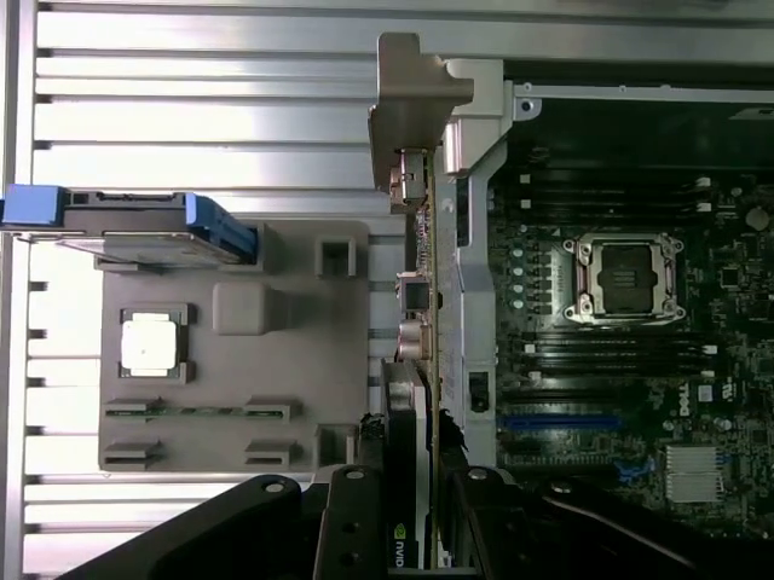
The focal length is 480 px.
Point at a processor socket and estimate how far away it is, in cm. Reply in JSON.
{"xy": [624, 271], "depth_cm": 38.9}
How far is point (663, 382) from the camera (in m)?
0.389
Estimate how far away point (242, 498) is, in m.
0.094
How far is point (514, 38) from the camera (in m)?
0.414
